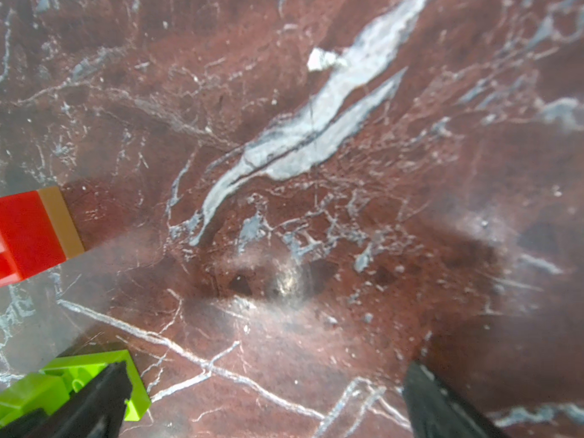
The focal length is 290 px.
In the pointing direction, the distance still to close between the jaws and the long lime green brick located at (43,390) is 2.7 centimetres.
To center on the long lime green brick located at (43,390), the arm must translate left.
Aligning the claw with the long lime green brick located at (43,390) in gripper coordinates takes 11.0 centimetres left and 4.9 centimetres down.
